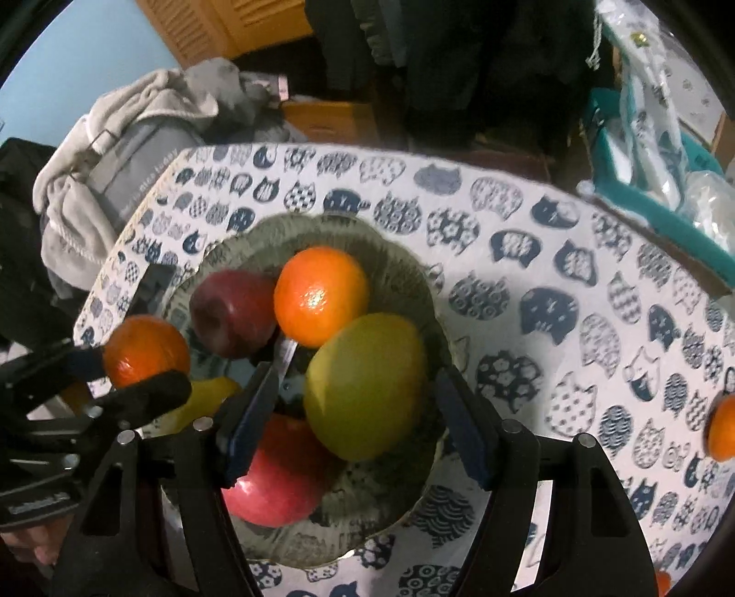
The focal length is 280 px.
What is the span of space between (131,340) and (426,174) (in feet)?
0.771

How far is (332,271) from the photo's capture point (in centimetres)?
16.6

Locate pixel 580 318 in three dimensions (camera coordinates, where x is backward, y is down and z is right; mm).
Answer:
(-134, 13, 139)

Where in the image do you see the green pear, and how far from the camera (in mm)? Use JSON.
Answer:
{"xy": [365, 386], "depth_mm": 122}

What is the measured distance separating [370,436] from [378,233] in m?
0.123

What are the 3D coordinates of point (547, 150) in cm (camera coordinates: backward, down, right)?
(-44.0, -31.2, 40.8)

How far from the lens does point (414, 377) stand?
12.6cm

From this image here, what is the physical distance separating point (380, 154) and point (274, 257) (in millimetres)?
139

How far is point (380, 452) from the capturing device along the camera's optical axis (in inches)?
5.02

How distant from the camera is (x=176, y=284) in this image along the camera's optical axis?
0.943 feet

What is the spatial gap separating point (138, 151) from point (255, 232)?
36.6cm

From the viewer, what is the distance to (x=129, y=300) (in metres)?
0.302

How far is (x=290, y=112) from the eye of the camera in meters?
0.695

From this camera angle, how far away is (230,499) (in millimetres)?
107

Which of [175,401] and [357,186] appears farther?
[357,186]

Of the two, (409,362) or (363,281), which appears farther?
(363,281)

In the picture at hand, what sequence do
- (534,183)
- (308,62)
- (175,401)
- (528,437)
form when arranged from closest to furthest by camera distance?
(528,437)
(175,401)
(534,183)
(308,62)

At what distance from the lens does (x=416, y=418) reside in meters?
0.126
